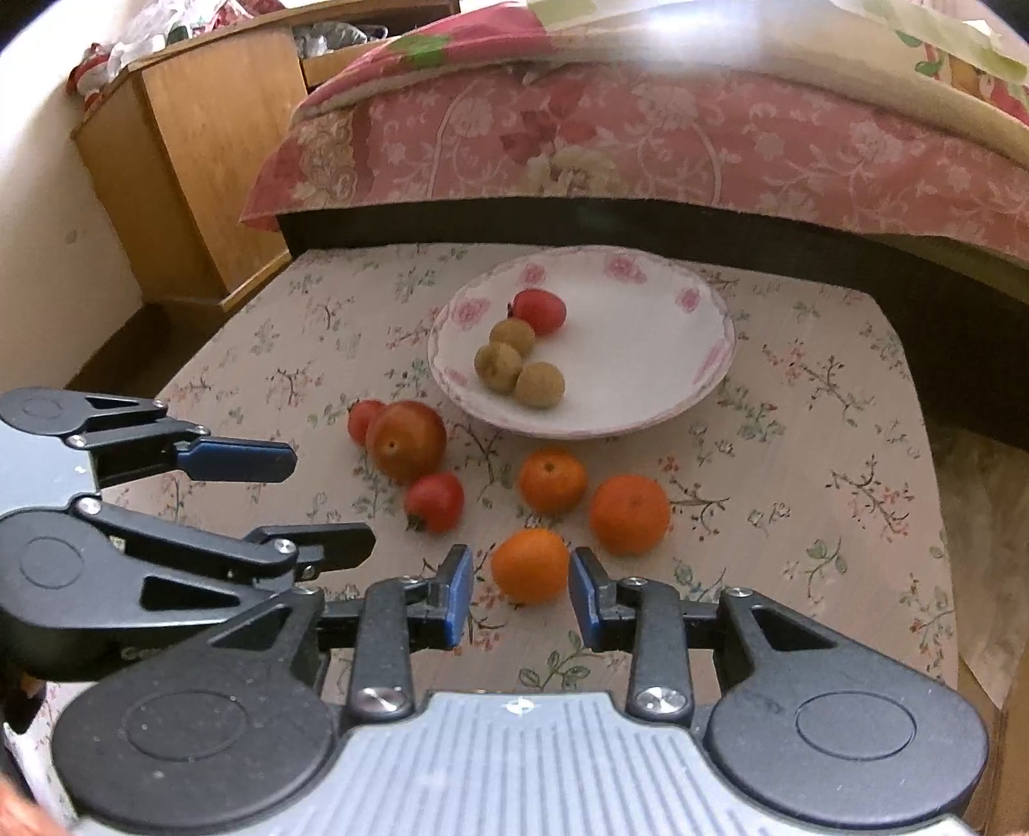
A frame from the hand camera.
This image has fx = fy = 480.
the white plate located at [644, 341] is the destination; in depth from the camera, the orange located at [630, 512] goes farther
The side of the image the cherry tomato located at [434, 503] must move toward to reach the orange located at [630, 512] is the right.
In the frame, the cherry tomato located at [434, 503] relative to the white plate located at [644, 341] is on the left.
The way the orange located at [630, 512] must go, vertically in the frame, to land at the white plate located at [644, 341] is up.
